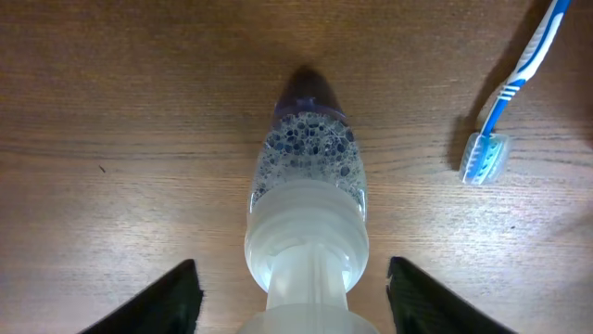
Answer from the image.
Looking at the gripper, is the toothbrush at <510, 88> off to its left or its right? right
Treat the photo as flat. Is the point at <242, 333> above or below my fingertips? below
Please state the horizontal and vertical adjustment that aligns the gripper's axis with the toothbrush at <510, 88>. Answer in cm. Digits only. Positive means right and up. [13.2, 3.5]
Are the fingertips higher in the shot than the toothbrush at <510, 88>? no
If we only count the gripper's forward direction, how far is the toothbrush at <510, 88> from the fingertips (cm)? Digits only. 11.8
